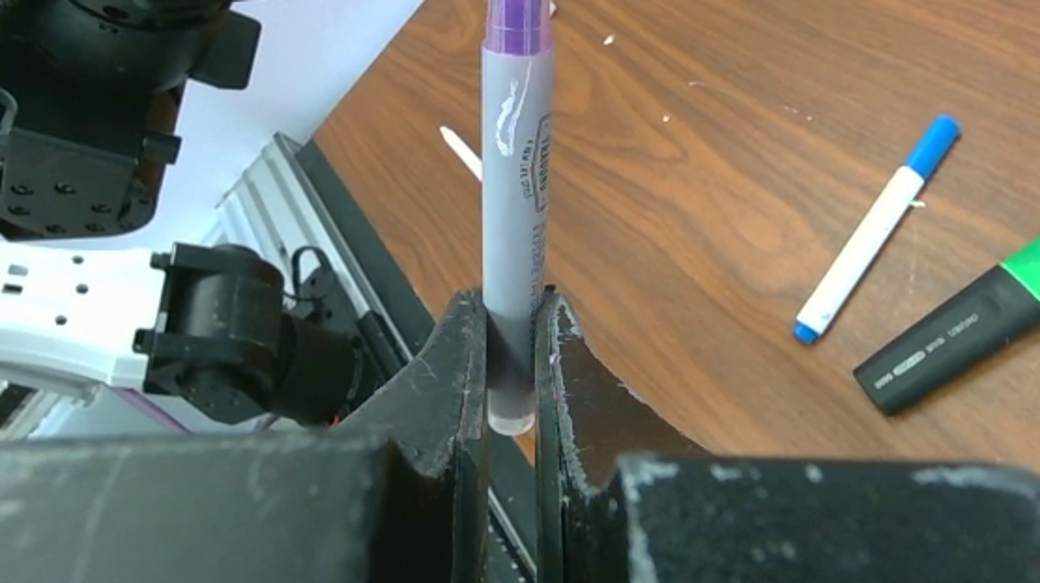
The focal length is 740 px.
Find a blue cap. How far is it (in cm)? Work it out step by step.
Location: (943, 133)
Endpoints: (915, 171), (953, 119)
Size in pixels = √((953 − 915)² + (171 − 119)²) = 64 px
Physical size ≈ 2.9 cm
Distance from the camera = focal length × physical size ÷ size in pixels = 740 × 2.9 ÷ 64 = 33.5 cm
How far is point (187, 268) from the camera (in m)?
0.405
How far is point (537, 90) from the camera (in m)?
0.109
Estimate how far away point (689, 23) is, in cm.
46.5
